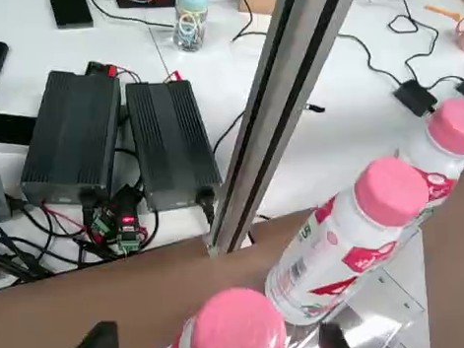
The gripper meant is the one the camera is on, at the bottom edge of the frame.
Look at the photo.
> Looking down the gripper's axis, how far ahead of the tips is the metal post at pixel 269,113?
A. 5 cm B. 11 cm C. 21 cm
C
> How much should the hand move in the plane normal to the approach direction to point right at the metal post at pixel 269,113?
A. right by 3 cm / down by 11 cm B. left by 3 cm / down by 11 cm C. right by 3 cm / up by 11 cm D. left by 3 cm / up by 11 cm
C
